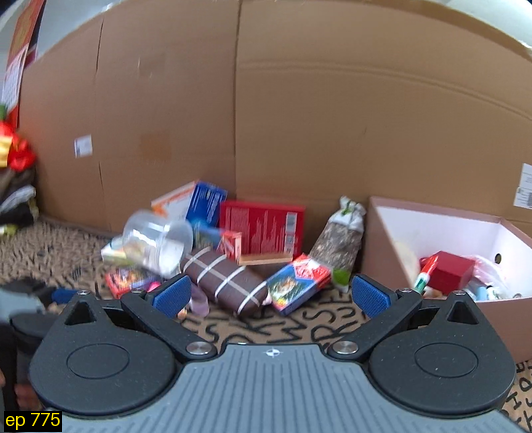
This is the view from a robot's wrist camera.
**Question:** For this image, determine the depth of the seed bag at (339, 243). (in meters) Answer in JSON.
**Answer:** {"value_m": 0.359}

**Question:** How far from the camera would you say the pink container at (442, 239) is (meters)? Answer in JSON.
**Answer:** {"value_m": 0.380}

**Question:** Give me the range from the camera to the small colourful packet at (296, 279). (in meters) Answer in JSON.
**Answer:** {"value_m": 0.335}

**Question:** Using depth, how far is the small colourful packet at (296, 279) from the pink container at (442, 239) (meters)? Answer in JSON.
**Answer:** {"value_m": 0.286}

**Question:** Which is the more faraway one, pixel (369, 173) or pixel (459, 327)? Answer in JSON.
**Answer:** {"value": "pixel (369, 173)"}

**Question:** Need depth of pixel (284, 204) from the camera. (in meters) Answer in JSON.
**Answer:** {"value_m": 0.424}

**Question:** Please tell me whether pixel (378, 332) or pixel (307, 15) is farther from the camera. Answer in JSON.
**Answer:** {"value": "pixel (307, 15)"}

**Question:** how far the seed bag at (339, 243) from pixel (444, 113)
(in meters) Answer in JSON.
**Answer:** {"value_m": 0.281}

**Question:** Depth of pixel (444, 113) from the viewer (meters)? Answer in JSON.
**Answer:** {"value_m": 0.311}

